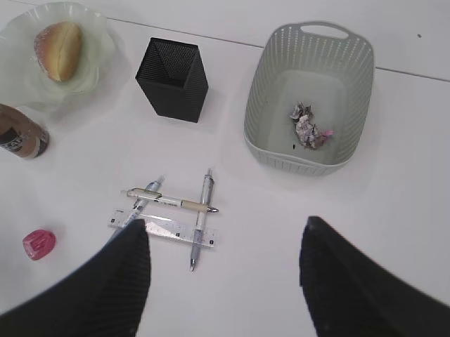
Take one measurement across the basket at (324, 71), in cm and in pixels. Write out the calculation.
Real size ≈ 16.0 cm
Edge pixels: (252, 84), (367, 110)
Size in pixels = √((367 - 252)² + (110 - 84)²) = 118 px
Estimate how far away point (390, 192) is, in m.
0.498
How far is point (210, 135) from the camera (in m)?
0.558
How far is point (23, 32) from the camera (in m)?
0.611
